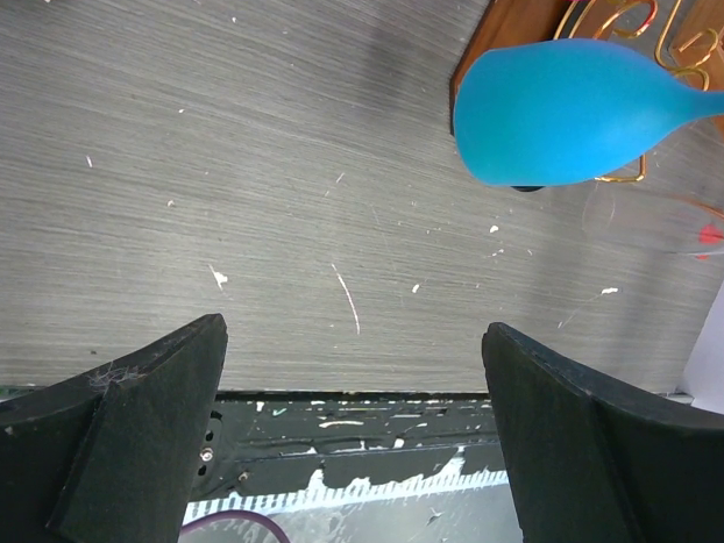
Q1. What's the range from the camera to the surface at (x=121, y=388)?
A1. about 0.085 m

Q2. Distance of the surface at (x=234, y=57) from the lens?
A2. about 0.322 m

Q3. Assess if the surface at (x=566, y=44) is at a larger distance from the camera than the surface at (x=228, y=408). (Y/N)
A3. N

Q4. What's the distance from my viewpoint to the surface at (x=498, y=384)?
A4. about 0.132 m

